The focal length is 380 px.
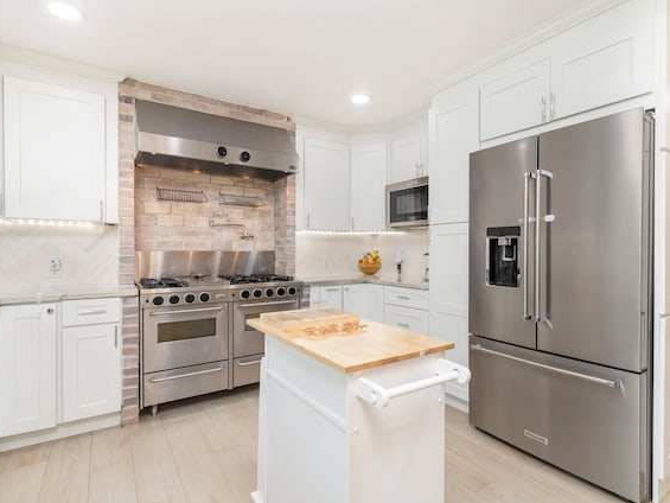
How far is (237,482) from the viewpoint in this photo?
84.7 inches

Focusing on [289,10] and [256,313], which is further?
[256,313]

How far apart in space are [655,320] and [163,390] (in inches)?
127

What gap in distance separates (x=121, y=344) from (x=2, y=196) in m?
1.29

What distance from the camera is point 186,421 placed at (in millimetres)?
2909

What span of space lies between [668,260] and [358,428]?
179 centimetres

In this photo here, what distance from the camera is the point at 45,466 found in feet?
7.60

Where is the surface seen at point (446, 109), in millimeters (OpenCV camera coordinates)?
(909, -1153, 3067)

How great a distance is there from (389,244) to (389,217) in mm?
518

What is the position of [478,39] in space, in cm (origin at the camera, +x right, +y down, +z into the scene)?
(96, -141, 250)

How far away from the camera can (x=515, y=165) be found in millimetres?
2337

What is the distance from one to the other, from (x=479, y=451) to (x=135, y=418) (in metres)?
2.48

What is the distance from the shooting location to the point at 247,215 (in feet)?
13.2

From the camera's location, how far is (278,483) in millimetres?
1732

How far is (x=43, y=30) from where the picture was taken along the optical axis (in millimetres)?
2476

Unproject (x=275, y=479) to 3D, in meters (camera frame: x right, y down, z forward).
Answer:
(-0.27, 1.05, 1.76)

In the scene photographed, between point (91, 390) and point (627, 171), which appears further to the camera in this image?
point (91, 390)

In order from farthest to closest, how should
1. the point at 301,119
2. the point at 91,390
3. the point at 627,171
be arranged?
the point at 301,119 → the point at 91,390 → the point at 627,171

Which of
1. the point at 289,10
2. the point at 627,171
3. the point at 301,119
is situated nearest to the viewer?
the point at 627,171

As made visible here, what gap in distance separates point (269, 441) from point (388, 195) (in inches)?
116

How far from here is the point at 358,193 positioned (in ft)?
14.3

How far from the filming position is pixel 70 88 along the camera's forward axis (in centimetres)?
290

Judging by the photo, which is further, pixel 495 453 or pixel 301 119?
pixel 301 119
